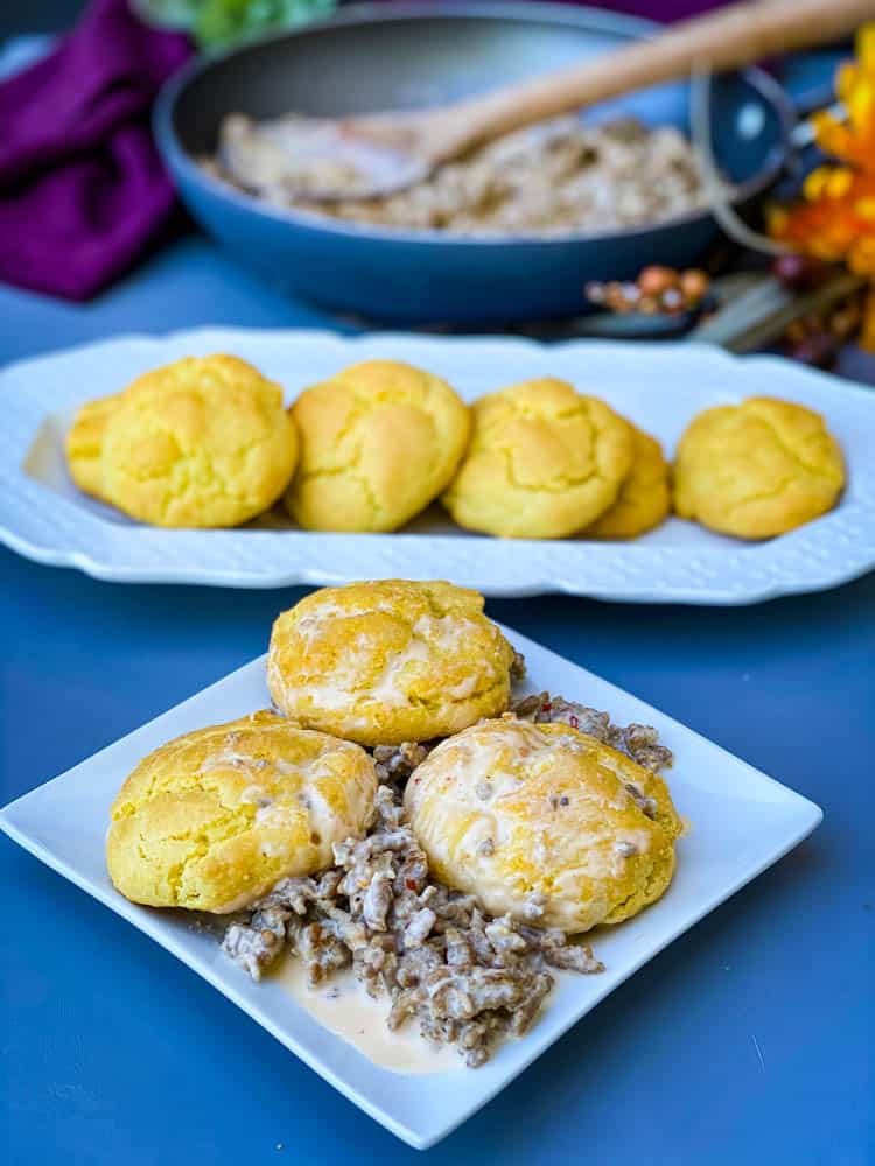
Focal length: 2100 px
Tell me how far into the scene the yellow biscuit @ column 545, row 823 sits, measured from the camera.
A) 134.9 centimetres
B) 82.3 centimetres
C) 221.1 centimetres
D) 50.3 centimetres
D) 50.3 centimetres

Tell me the actual length of the yellow biscuit @ column 545, row 823.
A) 6.7 centimetres
B) 3.1 centimetres
A) 6.7 centimetres

